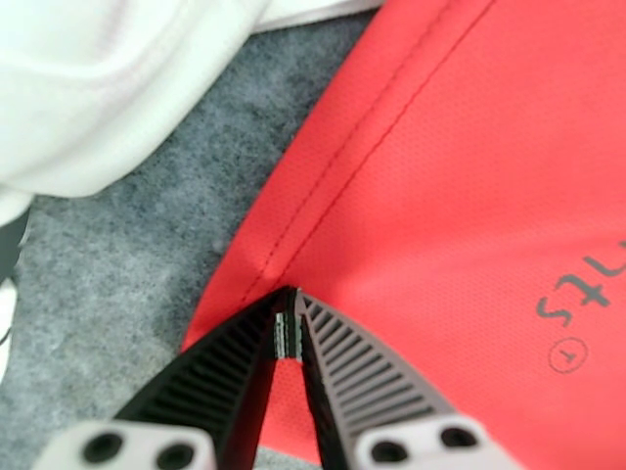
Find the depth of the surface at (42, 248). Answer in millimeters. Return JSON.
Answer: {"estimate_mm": 108}
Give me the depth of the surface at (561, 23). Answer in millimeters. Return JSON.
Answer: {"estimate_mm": 99}
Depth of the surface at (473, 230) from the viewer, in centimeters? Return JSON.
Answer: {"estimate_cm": 11.4}
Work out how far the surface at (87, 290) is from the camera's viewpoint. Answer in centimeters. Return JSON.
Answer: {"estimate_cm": 11.2}
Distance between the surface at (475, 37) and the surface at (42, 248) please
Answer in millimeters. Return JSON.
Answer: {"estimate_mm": 112}
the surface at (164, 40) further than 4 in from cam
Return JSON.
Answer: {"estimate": false}
